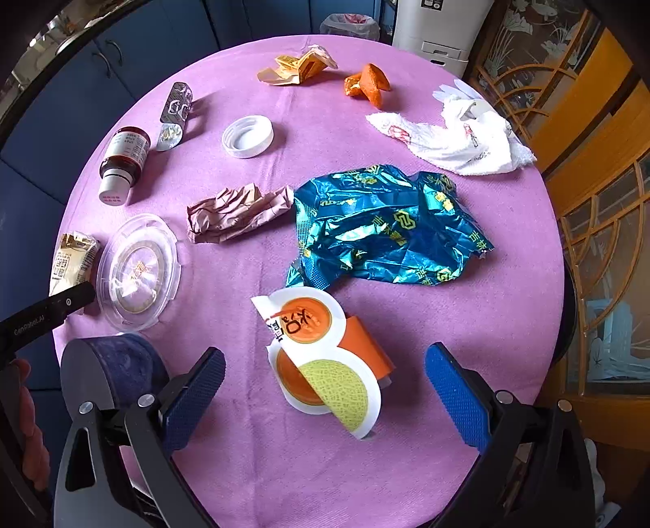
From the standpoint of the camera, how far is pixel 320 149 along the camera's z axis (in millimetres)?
163

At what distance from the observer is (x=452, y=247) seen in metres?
0.118

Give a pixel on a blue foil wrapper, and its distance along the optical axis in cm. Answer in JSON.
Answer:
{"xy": [385, 228], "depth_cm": 12.1}

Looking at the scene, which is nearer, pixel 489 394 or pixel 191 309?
pixel 489 394

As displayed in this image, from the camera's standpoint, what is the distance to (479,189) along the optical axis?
15.1 centimetres

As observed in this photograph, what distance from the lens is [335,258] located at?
133 mm

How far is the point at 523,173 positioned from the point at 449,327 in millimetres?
157

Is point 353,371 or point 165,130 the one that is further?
point 165,130

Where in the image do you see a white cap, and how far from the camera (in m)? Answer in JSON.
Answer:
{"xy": [248, 136], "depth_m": 0.168}

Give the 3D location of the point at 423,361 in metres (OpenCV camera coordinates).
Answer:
(0.056, 0.049, 0.127)

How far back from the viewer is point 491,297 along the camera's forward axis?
133 millimetres

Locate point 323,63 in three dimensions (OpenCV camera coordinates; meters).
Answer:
(0.000, -0.195, 0.168)

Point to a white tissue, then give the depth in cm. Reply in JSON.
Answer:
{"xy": [463, 137], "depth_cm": 14.3}

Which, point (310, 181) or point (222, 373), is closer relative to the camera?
point (222, 373)

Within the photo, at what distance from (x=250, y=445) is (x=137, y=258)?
0.154 metres

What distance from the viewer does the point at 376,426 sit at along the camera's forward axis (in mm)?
120

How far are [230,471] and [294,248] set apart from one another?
5.90 inches

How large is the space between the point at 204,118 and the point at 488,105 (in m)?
0.288

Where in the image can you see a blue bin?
[109,373]

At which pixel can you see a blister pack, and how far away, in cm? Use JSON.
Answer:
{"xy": [175, 114], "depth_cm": 15.4}

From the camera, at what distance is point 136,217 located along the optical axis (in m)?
0.160

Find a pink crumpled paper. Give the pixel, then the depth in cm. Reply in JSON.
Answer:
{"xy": [235, 211], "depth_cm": 13.4}

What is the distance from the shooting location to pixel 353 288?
139 mm
